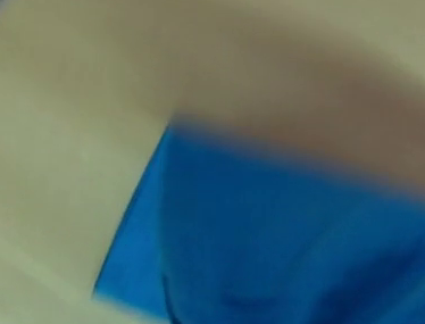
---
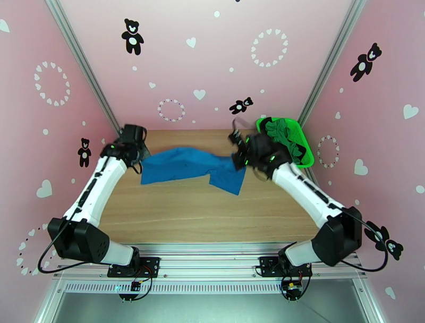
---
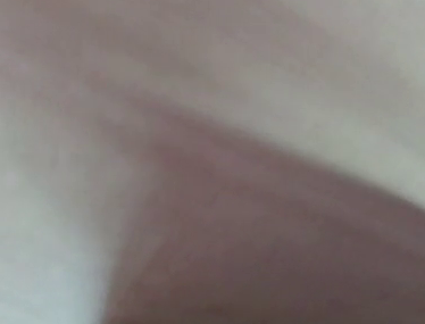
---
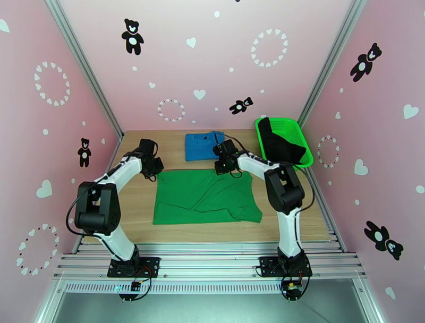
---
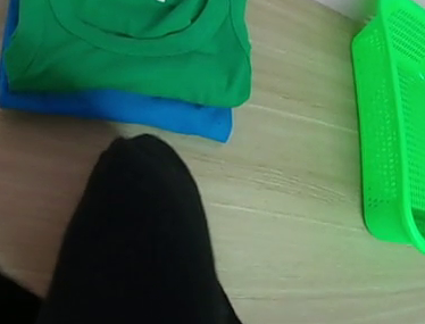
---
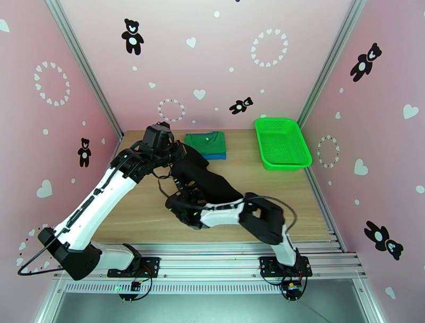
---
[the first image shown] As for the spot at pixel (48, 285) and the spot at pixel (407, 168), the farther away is the spot at pixel (407, 168).
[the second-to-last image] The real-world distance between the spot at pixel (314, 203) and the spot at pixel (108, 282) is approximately 50 cm.
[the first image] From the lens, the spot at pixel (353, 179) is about 36 cm away.
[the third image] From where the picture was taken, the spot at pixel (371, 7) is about 17 cm away.
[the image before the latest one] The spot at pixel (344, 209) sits 58 cm from the camera.
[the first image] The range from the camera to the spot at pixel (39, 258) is 32 cm.
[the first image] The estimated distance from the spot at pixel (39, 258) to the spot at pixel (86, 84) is 13 cm.
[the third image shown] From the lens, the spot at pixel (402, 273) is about 19 cm away.
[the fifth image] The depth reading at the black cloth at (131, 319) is 7 cm.
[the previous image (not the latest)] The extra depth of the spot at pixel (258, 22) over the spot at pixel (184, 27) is 14 cm.
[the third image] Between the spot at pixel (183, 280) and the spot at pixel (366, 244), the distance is 7 cm.
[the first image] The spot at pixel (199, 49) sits 37 cm from the camera.
